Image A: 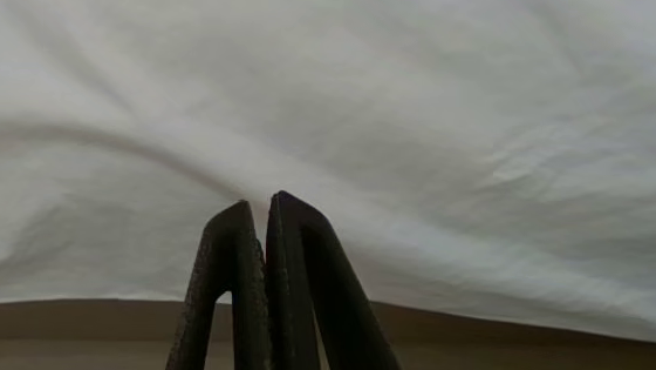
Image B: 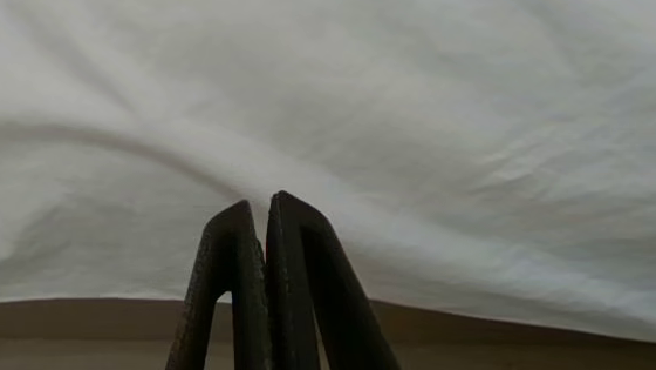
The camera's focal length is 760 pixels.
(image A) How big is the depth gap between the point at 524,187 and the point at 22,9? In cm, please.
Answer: Around 5.3 centimetres.
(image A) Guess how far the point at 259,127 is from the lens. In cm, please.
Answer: Around 36.8 centimetres.
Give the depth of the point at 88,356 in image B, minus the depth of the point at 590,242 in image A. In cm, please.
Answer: 37.8 centimetres.
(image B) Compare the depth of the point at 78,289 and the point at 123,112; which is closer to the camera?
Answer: The point at 123,112.
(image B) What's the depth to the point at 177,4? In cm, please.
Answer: Around 35.2 centimetres.
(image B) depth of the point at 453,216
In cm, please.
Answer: Around 40.4 centimetres.
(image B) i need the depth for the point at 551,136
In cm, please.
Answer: Around 39.2 centimetres.
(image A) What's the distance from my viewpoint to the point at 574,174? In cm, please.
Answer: Around 39.9 centimetres.
